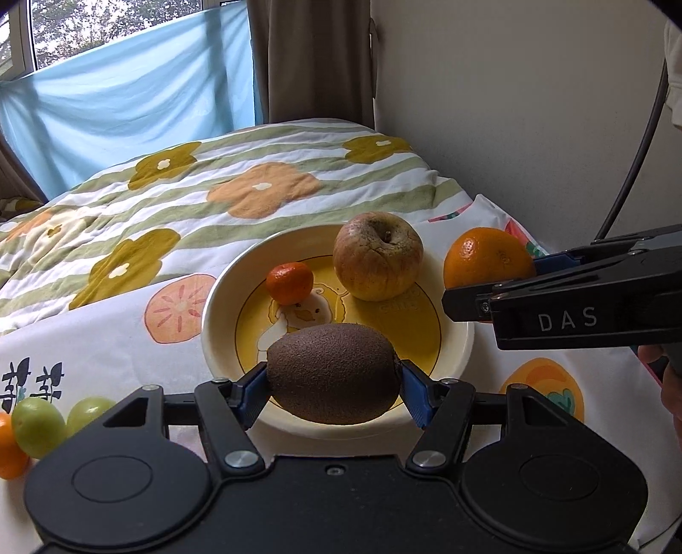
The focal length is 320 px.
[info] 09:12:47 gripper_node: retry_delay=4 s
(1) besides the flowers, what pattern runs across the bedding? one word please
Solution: stripes
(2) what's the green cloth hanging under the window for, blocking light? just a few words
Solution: the cloth is light blue, not green; purpose unclear
(3) For this image, is the wrinkled apple near (377, 255) less than 4 in away from the camera? (Y/N)
Solution: N
(4) Give me the depth of the brown kiwi near (335, 373). Use inches.
Solution: approximately 4.8 in
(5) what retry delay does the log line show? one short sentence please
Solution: the retry delay is 4 s.
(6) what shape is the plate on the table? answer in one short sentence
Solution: the plate is round.
(7) From this vantage point, how far off is the surface at (140, 127) (inches)?
Solution: approximately 43.0 in
(8) The surface at (86, 156) further away than the small mandarin near (290, 283)? (Y/N)
Solution: Y
